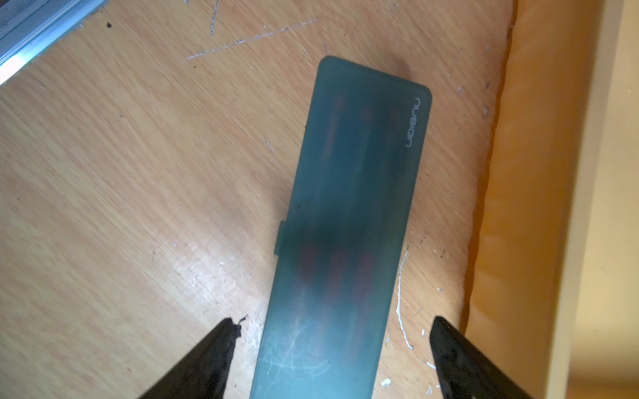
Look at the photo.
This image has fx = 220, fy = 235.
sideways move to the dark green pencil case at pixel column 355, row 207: Right: 1.6 cm.
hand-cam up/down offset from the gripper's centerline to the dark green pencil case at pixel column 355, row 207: Up: 2.7 cm.
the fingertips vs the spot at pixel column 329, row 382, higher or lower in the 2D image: Higher.
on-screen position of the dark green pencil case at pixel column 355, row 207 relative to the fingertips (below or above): Above.
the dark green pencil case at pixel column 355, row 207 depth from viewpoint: 12.8 cm.
